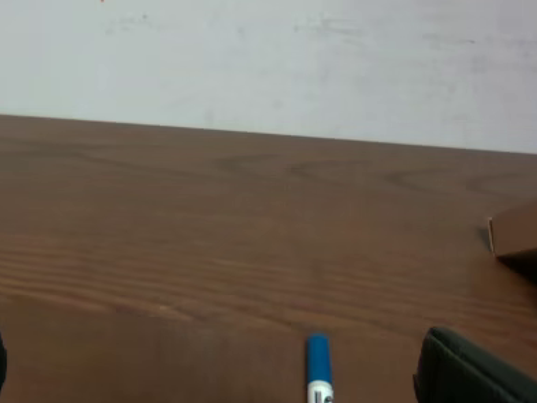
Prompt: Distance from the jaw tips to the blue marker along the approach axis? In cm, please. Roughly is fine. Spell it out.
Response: Eleven centimetres.

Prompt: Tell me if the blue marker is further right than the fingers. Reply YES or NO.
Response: YES.

